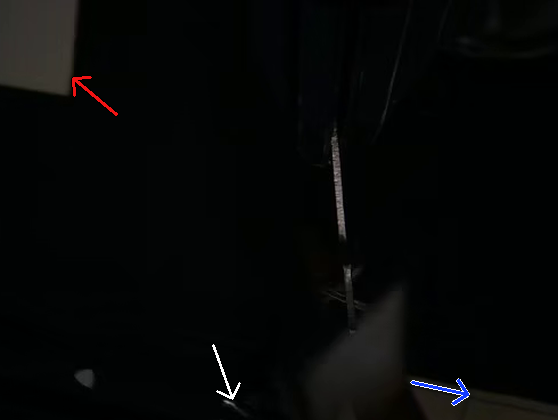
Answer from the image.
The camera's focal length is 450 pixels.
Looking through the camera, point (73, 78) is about 0.716 m away.
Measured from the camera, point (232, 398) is 0.784 m away.
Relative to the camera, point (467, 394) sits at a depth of 0.768 m.
